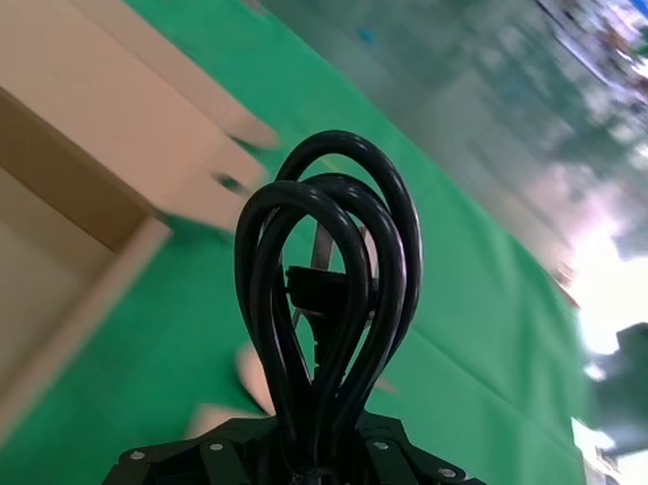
What's the distance to point (602,220) from the camera position, in metres? 3.81 m.
Which has the larger distance to the camera, point (566,310) or point (169,141)? Point (566,310).
Check which of point (465,162) and point (597,32) is farther from the camera. Point (597,32).
Estimate the true distance between point (465,162) and point (586,48). [metres] 4.06 m.
What is the depth value of point (586,48), in metres? 5.81 m.
